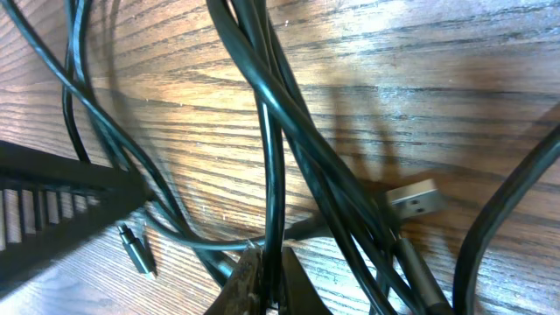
How long do you think the connector at column 415, row 200 is?
approx. 1.4 centimetres

camera to the connector at column 415, row 200 distance pls
approx. 8.8 centimetres

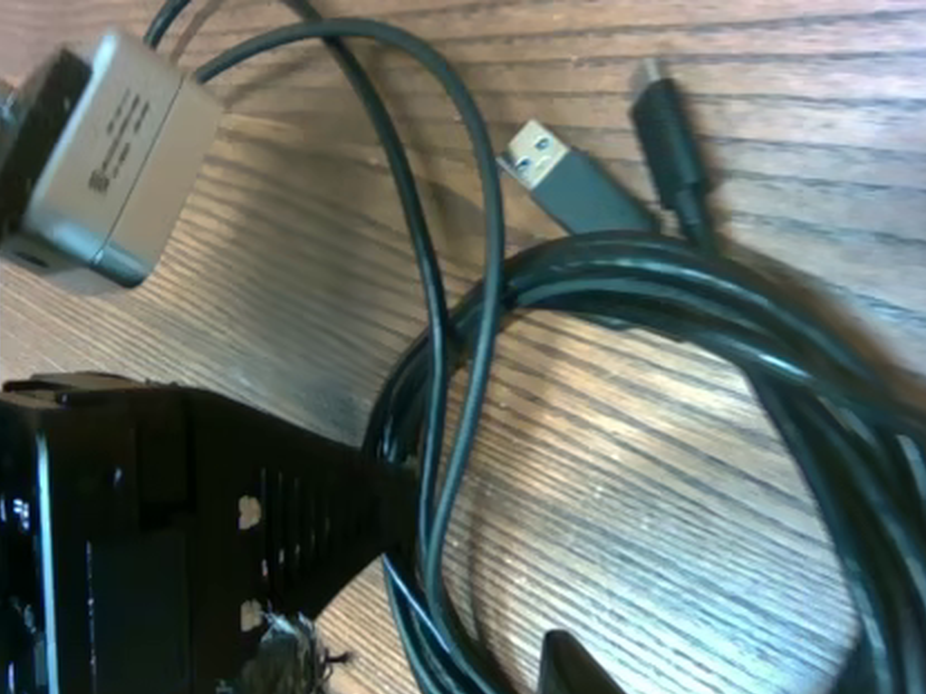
camera to the connector at column 576, row 193 distance pls
approx. 15.6 centimetres

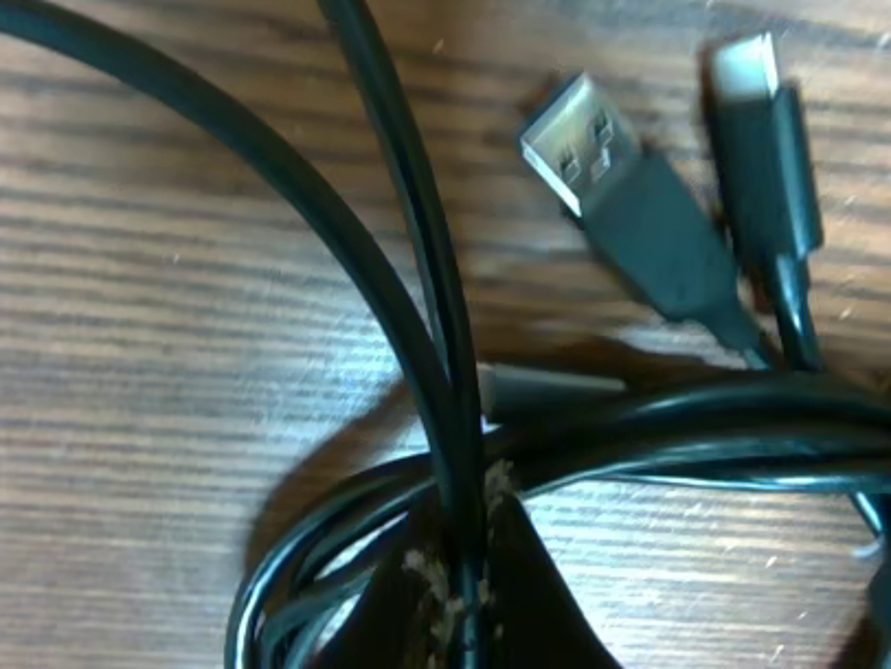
camera to the connector at column 617, row 185 distance pls
approx. 9.4 centimetres

